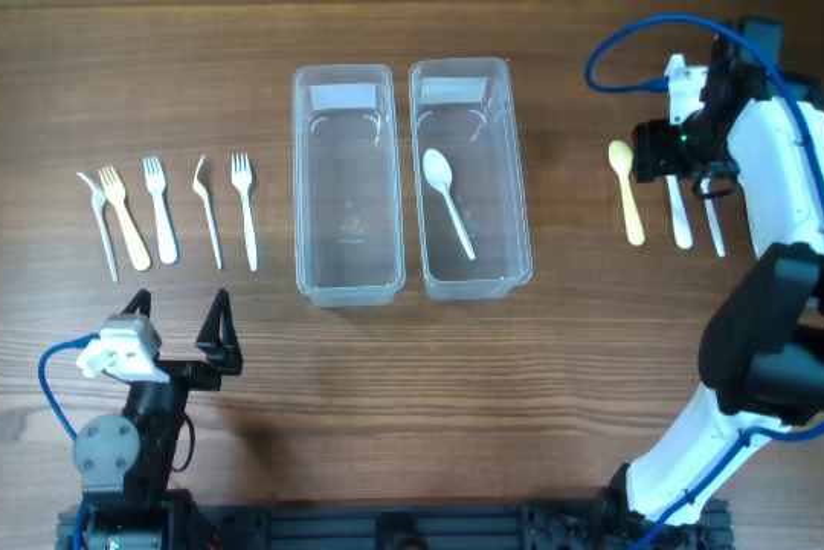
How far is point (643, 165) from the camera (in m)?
0.813
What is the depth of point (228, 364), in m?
0.697
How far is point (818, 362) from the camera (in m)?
0.494
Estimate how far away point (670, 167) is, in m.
0.785
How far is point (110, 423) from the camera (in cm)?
59.5
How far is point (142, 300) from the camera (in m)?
0.757
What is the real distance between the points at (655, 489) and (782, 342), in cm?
21.9
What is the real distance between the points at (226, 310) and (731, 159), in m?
0.584
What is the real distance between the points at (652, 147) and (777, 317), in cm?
35.6
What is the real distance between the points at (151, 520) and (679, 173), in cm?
66.0
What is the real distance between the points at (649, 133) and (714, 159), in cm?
8.0
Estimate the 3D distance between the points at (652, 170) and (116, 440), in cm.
62.4
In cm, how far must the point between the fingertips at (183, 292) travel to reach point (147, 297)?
4.7
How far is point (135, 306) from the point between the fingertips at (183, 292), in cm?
5.3
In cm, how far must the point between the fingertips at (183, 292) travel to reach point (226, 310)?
5.7
